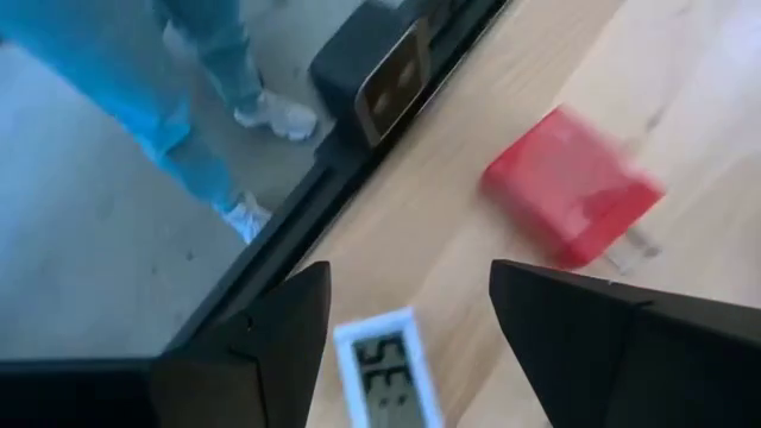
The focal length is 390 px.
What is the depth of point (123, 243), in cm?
107.6
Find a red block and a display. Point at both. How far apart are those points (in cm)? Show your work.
Red block: at (571, 195), depth ≈ 15.6 cm
Display: at (383, 369), depth ≈ 16.4 cm
Offset in the image plane ≈ 10.6 cm
Depth offset = 16.4 − 15.6 = 0.8 cm
Distance = √(offset in the image plane² + depth offset²) = √(10.6² + 0.8²) = 10.6 cm
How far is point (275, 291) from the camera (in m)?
0.085
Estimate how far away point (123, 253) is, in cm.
106.6
